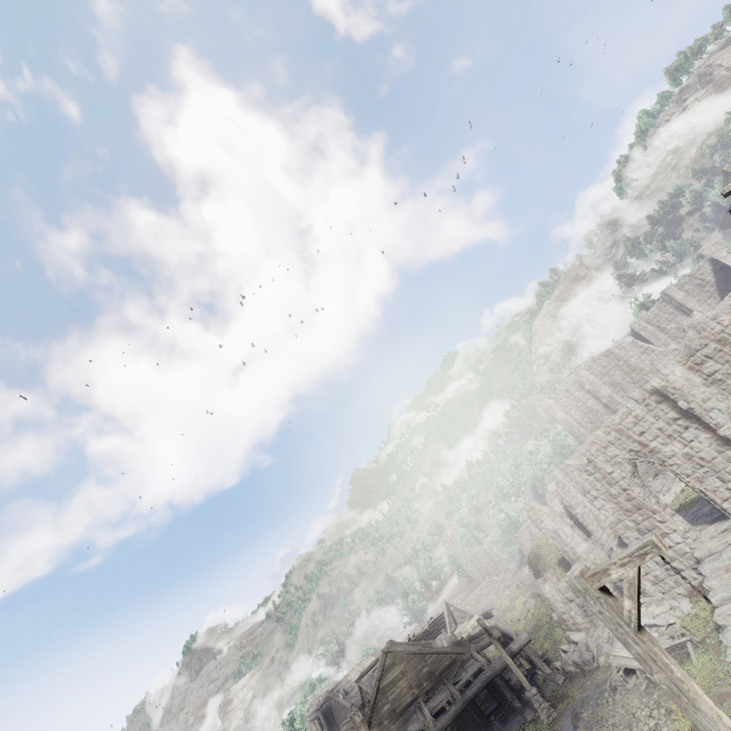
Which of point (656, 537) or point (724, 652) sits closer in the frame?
point (656, 537)

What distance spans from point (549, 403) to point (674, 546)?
23.7m

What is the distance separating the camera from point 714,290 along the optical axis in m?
36.1

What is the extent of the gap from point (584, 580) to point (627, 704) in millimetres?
15402

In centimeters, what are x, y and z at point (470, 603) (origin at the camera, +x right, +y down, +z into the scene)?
(2130, 4854, 7450)

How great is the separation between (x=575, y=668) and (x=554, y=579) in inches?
167

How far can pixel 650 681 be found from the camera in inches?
568

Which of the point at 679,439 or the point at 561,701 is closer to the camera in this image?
the point at 679,439

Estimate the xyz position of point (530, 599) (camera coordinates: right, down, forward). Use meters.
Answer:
(15.83, 22.41, 35.06)

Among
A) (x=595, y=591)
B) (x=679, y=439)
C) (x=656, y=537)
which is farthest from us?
(x=679, y=439)

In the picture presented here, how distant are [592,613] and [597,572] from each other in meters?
21.3

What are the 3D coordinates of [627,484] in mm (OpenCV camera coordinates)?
(13178, 6001, 18375)

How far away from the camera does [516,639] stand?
2142 cm

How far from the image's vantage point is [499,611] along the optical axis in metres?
52.3

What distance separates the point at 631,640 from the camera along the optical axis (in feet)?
16.5

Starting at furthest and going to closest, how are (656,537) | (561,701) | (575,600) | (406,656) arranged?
(406,656)
(575,600)
(561,701)
(656,537)

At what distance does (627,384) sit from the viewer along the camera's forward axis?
34719 mm

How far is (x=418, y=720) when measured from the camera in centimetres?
2017

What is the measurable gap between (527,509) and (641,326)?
26754 millimetres

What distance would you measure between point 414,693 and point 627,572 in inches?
945

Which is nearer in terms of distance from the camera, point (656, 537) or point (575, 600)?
point (656, 537)

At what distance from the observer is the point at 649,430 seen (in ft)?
57.0

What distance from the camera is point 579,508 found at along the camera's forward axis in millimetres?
28781
